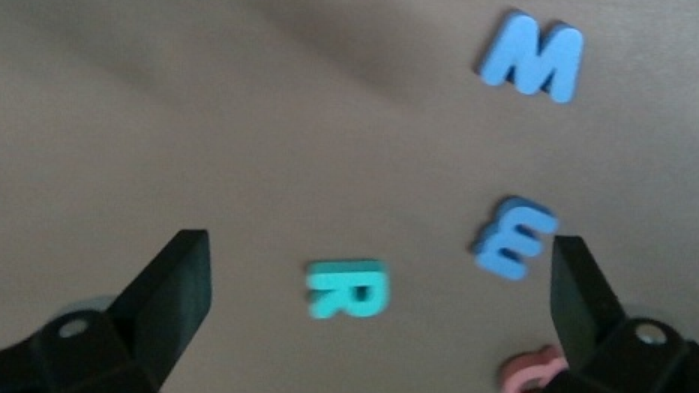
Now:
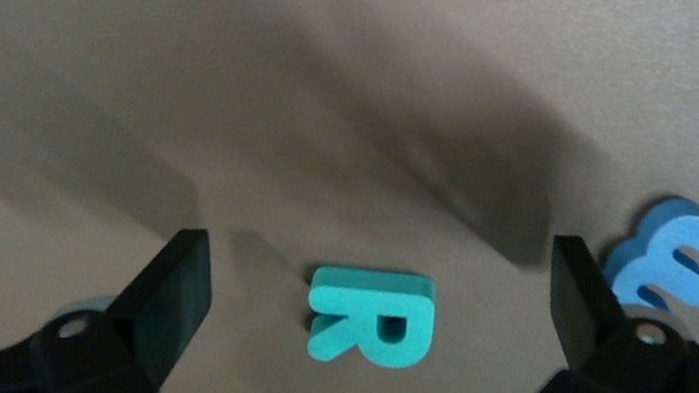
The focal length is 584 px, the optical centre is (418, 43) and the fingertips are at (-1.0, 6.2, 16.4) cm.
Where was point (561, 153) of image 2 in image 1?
[446, 178]
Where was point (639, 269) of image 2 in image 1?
[498, 240]
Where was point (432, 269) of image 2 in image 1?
[383, 254]
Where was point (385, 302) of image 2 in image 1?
[357, 278]
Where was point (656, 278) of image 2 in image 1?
[508, 243]
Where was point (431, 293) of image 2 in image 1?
[384, 269]
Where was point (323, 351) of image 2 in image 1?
[321, 312]
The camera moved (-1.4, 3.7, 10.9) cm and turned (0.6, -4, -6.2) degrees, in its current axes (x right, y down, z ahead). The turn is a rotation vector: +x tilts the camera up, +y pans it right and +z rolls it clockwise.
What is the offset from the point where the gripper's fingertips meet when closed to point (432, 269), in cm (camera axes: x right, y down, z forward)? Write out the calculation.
Match in image 1: (383, 254)
Lens distortion: small, but the point shifts too little to triangulate reliably
Depth by eye ≈ 15.6 cm
Right of the camera = (x - centre x) · depth / focal length = (432 - 418) · 15.6 / 584 = 0.4 cm
Down from the camera = (y - centre y) · depth / focal length = (269 - 43) · 15.6 / 584 = 6.0 cm
Offset = (right, down, depth) - fingertips = (0.4, 6.0, 15.6) - (-1.0, 6.2, 16.4) = (1.4, -0.2, -0.8) cm
Would the fingertips close on that exact spot? yes
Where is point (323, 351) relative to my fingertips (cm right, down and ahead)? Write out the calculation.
Match in image 1: (321, 312)
Lens distortion: small
With the camera's turn undone = (321, 312) rotated by (-0.6, 4, 6.2) degrees = (334, 307)
Shift in y = 307 - 351 = -44 px
Pixels from centre = 307 - 43 = 264 px
Depth = (focal length · move down - pixels from centre · move ahead) / shift = (584 · 3.7 - 264 · 10.9) / (-44) = (2160.8 - 2877.6) / (-44) = -716.8 / (-44) = 16.3 cm
Right of the camera = (x - centre x) · depth / focal length = (323 - 418) · 16.3 / 584 = -2.7 cm
Down from the camera = (y - centre y) · depth / focal length = (351 - 43) · 16.3 / 584 = 8.6 cm
Offset = (right, down, depth) - fingertips = (-2.7, 8.6, 16.3) - (-1.0, 6.2, 16.4) = (-1.7, 2.4, -0.1) cm
Would the fingertips close on that exact spot? no
